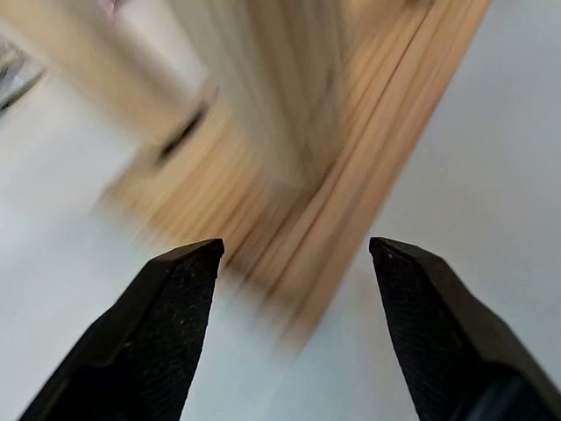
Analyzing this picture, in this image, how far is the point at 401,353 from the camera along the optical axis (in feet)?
0.247

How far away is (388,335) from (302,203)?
60 mm

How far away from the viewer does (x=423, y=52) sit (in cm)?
14.9

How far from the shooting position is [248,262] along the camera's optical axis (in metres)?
0.121

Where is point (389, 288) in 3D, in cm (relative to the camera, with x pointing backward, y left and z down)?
(-8.2, -3.1, 1.9)

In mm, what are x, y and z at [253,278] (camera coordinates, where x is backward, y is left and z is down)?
(-117, 15, 23)

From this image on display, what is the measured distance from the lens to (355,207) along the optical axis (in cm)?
11.4

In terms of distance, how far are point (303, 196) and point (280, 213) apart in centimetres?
1.3

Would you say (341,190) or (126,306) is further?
(341,190)

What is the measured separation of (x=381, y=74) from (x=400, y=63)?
1.3 cm

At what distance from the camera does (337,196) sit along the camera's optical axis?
11.6 centimetres

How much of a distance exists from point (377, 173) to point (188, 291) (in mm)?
95

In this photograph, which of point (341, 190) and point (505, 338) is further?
point (341, 190)

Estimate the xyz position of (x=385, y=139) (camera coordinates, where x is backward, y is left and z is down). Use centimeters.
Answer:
(-13.1, -4.8, -4.3)

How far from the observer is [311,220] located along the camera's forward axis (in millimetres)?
112

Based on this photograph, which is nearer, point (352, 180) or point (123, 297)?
point (123, 297)

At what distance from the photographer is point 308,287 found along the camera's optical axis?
106 millimetres

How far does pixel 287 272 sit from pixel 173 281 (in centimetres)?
6.1

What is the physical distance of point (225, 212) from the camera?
0.137m

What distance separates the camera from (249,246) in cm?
12.2

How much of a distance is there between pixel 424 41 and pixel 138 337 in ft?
0.638
